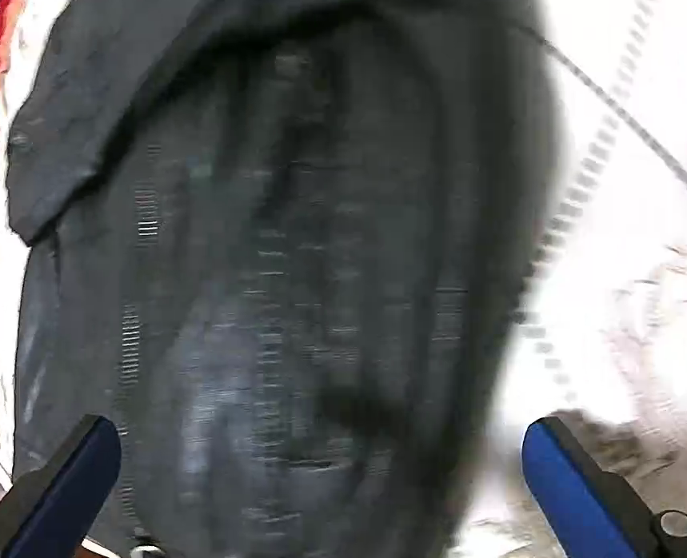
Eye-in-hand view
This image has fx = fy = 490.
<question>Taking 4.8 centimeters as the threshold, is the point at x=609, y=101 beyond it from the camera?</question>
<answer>Yes.</answer>
